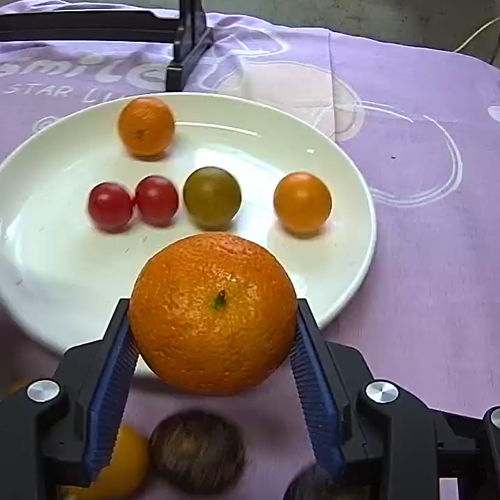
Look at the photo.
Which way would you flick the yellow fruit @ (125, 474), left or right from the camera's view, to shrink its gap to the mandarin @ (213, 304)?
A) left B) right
B

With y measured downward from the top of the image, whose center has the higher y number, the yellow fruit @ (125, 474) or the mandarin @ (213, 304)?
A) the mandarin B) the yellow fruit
B

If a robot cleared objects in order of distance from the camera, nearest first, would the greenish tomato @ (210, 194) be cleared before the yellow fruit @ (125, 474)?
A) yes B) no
B

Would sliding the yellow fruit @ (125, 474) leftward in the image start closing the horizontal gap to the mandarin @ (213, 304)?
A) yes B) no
B

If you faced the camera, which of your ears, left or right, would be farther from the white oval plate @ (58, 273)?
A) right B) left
B

